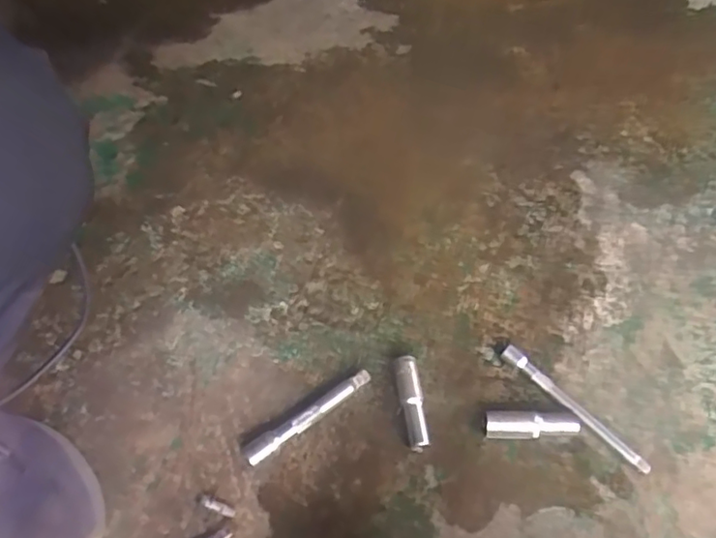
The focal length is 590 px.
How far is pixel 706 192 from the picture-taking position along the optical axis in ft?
2.147

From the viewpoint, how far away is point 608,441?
510 mm

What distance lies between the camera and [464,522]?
0.481 m

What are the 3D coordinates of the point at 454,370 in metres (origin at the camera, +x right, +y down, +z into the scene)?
(0.089, 0.093, 0.548)

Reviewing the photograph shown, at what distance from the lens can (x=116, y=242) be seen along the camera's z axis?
618 millimetres

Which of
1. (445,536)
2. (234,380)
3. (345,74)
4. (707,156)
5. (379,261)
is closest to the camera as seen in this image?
(445,536)

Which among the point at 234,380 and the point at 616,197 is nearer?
the point at 234,380

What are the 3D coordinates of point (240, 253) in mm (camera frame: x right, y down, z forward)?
(-124, -17, 623)

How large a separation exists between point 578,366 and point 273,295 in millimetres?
297

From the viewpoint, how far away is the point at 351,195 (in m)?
0.668

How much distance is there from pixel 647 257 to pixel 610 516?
0.266 m

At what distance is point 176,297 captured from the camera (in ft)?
1.913

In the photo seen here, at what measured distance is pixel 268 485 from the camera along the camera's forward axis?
1.608ft

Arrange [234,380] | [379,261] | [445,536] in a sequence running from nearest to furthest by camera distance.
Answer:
[445,536], [234,380], [379,261]

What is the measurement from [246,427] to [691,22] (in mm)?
800

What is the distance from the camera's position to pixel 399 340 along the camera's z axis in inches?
22.22

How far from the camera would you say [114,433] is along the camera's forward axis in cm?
51.5

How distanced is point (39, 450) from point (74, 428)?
4.1 cm

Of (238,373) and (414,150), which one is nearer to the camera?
(238,373)

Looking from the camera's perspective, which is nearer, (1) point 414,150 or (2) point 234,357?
(2) point 234,357

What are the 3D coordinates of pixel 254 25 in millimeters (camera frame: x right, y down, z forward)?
(-141, -334, 812)

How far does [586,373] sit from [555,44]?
21.34 inches

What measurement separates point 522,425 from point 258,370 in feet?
0.784
